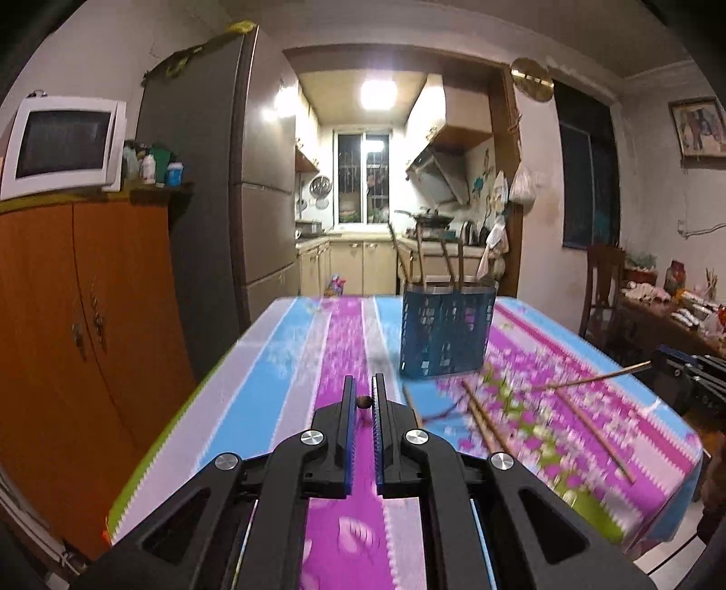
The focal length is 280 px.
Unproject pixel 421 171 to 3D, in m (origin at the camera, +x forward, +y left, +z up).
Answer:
(2.708, -0.639, 1.486)

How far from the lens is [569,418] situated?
28.5 centimetres

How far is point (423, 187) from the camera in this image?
3.29 m

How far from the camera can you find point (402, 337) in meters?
0.41

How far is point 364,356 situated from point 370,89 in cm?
279.0

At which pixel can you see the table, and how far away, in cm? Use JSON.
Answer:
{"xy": [254, 363], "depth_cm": 45.6}

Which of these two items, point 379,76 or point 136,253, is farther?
point 379,76

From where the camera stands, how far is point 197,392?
1.178ft

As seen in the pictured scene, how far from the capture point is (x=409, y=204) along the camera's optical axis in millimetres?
3476

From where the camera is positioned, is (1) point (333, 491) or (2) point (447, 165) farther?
(2) point (447, 165)

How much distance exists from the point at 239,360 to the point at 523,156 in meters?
1.80

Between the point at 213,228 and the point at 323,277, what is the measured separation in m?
1.94

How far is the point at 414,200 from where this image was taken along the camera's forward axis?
3429mm

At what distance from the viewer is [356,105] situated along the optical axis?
100.07 inches

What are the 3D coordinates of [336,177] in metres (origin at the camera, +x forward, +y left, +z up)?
(3.486, 0.354, 1.790)

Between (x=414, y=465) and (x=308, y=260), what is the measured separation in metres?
2.05

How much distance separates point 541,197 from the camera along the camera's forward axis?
1391 mm

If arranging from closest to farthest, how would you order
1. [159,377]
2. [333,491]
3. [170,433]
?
[333,491] → [170,433] → [159,377]
